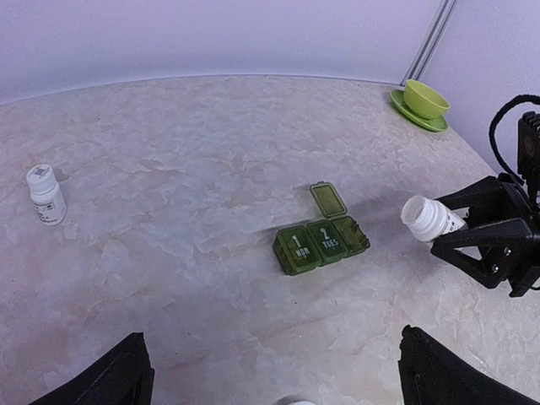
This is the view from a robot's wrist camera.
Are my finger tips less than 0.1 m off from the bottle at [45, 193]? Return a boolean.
false

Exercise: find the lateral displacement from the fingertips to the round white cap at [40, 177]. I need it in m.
0.191 m left

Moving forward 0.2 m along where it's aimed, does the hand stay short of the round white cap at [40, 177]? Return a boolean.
false

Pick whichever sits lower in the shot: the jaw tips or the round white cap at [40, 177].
the jaw tips

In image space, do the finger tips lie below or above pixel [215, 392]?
above

